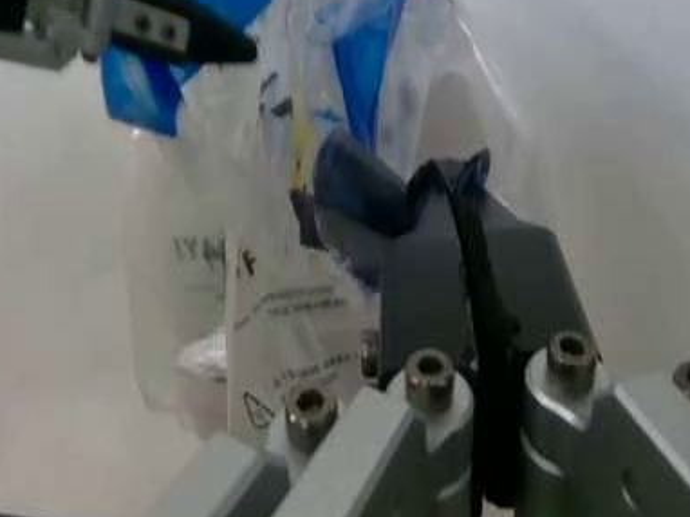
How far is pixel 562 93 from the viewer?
1.338 feet

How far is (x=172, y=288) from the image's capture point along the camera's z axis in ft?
1.65

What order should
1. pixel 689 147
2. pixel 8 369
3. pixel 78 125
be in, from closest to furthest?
pixel 689 147 < pixel 78 125 < pixel 8 369

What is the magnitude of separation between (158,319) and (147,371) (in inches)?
1.58

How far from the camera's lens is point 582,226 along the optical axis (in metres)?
0.43

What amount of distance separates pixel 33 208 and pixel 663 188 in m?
0.57

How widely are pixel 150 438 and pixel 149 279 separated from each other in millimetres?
183

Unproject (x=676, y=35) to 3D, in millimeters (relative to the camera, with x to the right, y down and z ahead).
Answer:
(226, -113, 373)

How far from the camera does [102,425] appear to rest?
25.72 inches

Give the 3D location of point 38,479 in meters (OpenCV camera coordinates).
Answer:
(-0.348, 0.189, 0.712)

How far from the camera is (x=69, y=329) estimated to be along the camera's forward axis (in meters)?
0.63

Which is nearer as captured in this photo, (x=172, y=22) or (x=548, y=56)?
(x=172, y=22)

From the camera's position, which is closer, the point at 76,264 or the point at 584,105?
the point at 584,105

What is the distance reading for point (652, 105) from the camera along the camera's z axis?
0.39 m

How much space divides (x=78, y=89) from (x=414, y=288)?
523 millimetres

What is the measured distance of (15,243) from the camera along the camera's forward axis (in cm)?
62.4

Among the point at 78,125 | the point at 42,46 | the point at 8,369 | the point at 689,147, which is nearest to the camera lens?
the point at 42,46

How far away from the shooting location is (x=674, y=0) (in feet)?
1.21

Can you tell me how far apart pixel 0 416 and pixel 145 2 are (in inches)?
23.84

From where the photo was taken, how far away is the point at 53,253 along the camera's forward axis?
24.00 inches

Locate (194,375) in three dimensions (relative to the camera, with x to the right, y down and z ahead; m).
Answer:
(-0.126, 0.073, 0.512)

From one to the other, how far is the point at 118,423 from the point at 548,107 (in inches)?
19.51

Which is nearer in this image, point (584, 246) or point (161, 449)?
point (584, 246)
